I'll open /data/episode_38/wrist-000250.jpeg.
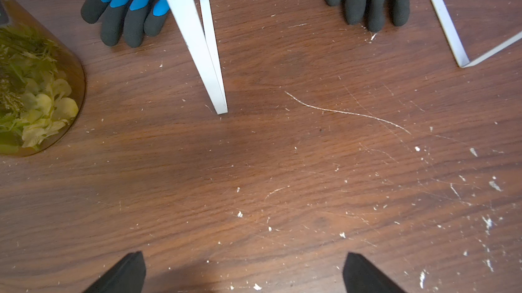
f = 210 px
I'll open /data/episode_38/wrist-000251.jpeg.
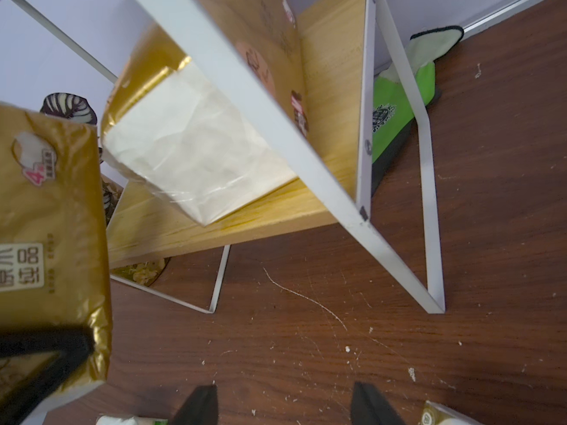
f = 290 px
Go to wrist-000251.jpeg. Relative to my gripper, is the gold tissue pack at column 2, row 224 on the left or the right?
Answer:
left
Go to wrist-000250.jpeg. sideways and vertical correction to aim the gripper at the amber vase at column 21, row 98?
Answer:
left 20.1 cm / up 3.2 cm
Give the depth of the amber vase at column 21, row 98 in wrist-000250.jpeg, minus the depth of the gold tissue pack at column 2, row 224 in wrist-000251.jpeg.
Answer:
4.7 cm
